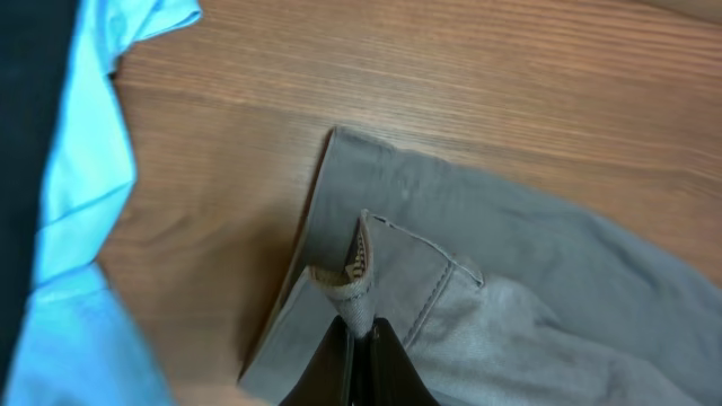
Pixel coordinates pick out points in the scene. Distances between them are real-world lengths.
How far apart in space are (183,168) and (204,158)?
1.7cm

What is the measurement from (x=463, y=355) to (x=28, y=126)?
35.3 cm

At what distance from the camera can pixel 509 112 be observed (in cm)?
32.4

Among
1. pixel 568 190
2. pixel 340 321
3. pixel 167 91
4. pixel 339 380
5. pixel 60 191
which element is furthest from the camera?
pixel 568 190

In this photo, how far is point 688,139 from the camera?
1.187 ft

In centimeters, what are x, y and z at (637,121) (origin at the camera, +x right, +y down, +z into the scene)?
(26.6, -8.0, 35.1)

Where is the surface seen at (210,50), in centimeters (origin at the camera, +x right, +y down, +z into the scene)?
(-11.6, -11.7, 27.7)

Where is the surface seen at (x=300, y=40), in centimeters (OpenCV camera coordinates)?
(-4.9, -13.0, 29.0)

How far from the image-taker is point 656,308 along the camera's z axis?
35.2cm

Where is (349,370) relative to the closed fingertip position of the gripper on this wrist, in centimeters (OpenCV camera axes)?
(-0.2, -0.2, -2.6)

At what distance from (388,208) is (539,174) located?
144mm

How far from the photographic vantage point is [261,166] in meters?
0.28

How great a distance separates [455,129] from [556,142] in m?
0.10

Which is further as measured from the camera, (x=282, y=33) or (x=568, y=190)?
(x=568, y=190)

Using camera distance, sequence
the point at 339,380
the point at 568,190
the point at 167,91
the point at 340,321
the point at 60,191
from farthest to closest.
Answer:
the point at 568,190, the point at 167,91, the point at 60,191, the point at 340,321, the point at 339,380

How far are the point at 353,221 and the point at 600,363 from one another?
27.0cm

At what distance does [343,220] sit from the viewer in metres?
0.29

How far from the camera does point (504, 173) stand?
0.32m

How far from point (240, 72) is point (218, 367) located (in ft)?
0.74

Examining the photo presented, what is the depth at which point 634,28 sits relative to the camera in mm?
351

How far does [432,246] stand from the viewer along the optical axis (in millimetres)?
307

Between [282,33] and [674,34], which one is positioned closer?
[282,33]

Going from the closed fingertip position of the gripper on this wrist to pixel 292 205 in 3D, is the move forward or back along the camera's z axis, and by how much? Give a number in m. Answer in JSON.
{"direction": "forward", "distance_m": 0.192}

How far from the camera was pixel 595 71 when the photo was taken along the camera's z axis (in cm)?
34.2

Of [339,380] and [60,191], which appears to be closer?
[339,380]

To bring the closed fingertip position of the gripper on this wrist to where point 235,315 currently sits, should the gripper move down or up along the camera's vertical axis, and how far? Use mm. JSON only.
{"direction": "down", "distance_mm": 51}

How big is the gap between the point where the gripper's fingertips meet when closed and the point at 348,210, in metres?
0.20
